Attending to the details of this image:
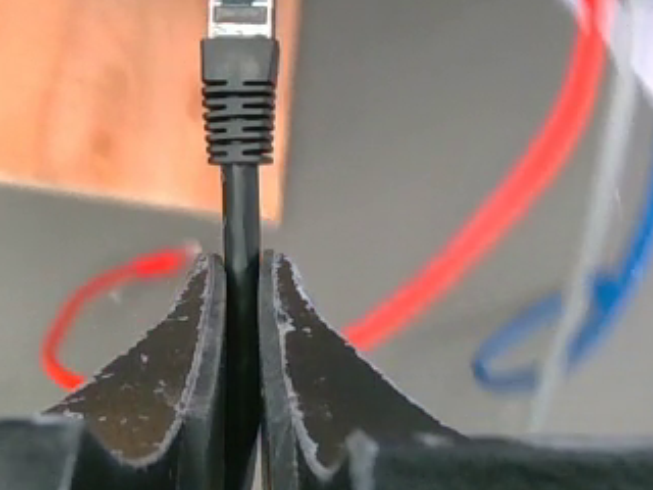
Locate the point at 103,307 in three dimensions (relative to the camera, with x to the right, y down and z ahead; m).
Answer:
(-0.127, 0.035, 0.450)

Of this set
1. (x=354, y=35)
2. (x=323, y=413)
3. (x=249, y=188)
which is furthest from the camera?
(x=354, y=35)

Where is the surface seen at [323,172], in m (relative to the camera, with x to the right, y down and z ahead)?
(-0.002, -0.047, 0.509)

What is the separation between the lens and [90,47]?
47.7 cm

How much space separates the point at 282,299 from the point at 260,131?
0.099 ft

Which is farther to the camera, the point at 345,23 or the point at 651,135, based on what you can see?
the point at 651,135

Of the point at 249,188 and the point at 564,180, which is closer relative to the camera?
the point at 249,188

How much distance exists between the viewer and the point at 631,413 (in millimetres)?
524

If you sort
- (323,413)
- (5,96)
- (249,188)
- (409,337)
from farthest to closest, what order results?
(409,337), (5,96), (249,188), (323,413)

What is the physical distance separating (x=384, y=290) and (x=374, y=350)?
0.121 ft

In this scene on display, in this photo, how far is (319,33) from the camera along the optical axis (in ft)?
1.757

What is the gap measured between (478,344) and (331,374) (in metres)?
0.425

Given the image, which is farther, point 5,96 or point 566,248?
point 566,248

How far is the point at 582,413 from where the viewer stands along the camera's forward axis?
51.5cm

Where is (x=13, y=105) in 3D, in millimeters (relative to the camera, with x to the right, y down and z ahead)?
(-186, -82, 456)

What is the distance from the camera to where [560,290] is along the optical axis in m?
0.534

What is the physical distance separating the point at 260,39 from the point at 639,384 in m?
0.467

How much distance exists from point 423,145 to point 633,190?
0.513 ft

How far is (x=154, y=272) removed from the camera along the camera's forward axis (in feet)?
1.519

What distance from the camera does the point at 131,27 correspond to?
1.601 ft

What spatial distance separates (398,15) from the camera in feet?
1.830

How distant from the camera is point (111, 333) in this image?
448 millimetres

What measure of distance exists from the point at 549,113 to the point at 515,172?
5.8cm
